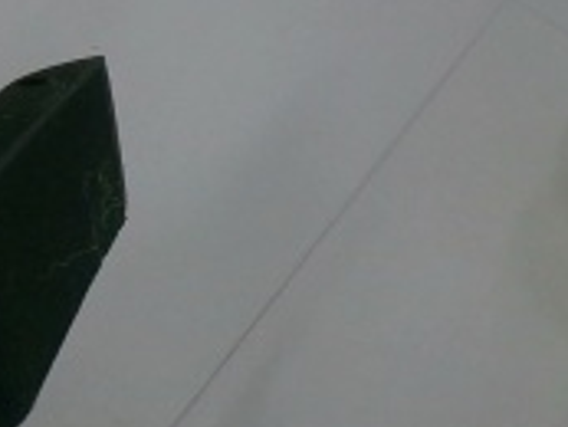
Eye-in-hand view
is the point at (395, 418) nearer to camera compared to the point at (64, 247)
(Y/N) N.
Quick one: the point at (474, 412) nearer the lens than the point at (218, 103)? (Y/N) Y.
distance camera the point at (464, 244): 21.3 cm.
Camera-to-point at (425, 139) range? 23.0 cm.
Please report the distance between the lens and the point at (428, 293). 20.5 cm.
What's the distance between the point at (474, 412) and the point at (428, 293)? 3.4 cm.
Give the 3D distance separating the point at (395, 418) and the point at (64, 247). 12.4 cm.
